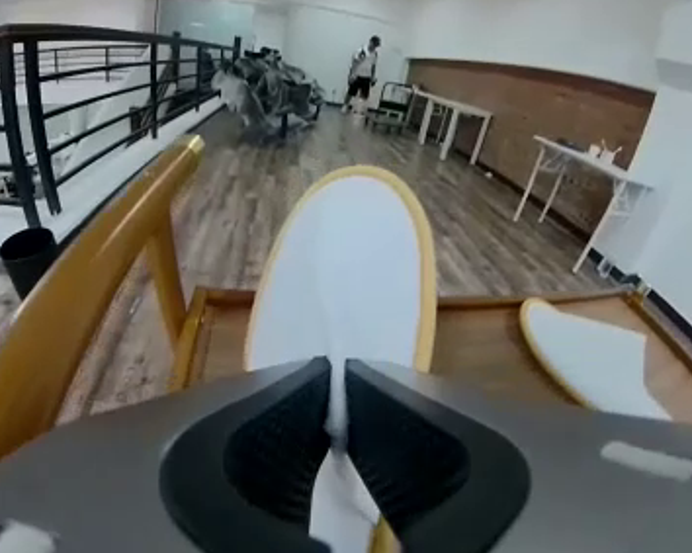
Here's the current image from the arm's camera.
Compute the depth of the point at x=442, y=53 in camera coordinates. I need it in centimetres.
388.7 cm
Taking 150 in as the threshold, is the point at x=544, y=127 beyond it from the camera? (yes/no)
No
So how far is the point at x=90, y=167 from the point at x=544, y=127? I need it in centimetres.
410.8 cm
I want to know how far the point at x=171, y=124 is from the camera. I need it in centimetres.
257.5 cm
